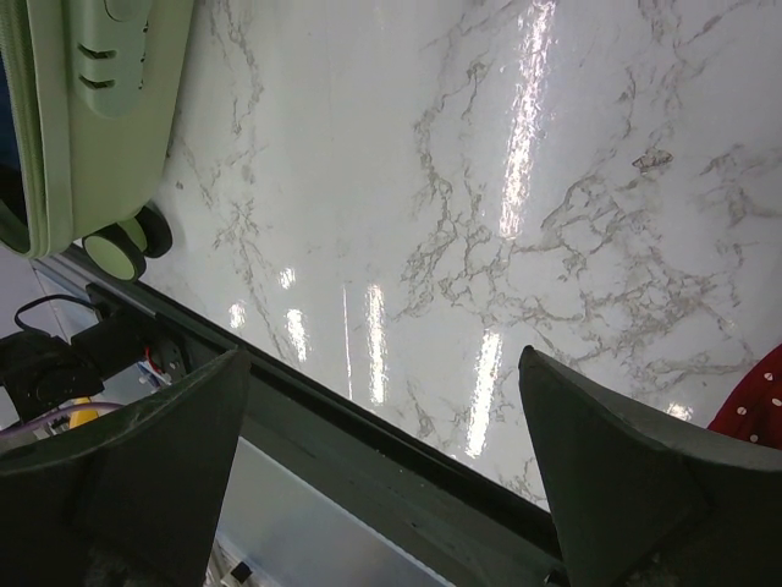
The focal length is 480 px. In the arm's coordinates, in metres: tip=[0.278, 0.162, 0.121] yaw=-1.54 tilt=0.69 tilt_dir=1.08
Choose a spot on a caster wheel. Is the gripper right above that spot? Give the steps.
Caster wheel: pixel (110, 247)
Going straight down, the gripper lands at: (521, 239)
Gap right in the image ≈ -0.322 m
Gap up in the image ≈ -0.071 m
Image right, in the arm's axes = (cos(yaw), sin(yaw)) = (cos(-1.54), sin(-1.54)) = (0.031, -1.000)
Image up, in the arm's axes = (-sin(yaw), cos(yaw)) = (1.000, 0.031)
Move = gap right * image right + gap up * image up = -0.322 * (0.031, -1.000) + (-0.071) * (1.000, 0.031) = (-0.081, 0.320) m
New position = tip + move = (0.278, 0.162) + (-0.081, 0.320) = (0.197, 0.482) m
Length of the move = sqrt((-0.081)^2 + 0.320^2) = 0.330 m
Lined up (within 0.02 m)? 0.330 >= 0.02, so no
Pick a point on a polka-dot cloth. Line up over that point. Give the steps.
Polka-dot cloth: pixel (750, 415)
Going straight down, the gripper lands at: (521, 239)
Gap right in the image ≈ 0.106 m
Gap up in the image ≈ -0.037 m
Image right, in the arm's axes = (cos(yaw), sin(yaw)) = (cos(-1.54), sin(-1.54)) = (0.031, -1.000)
Image up, in the arm's axes = (-sin(yaw), cos(yaw)) = (1.000, 0.031)
Move = gap right * image right + gap up * image up = 0.106 * (0.031, -1.000) + (-0.037) * (1.000, 0.031) = (-0.034, -0.107) m
New position = tip + move = (0.278, 0.162) + (-0.034, -0.107) = (0.244, 0.055) m
Length of the move = sqrt((-0.034)^2 + (-0.107)^2) = 0.112 m
Lined up before the move (within 0.02 m)? 0.112 >= 0.02, so no
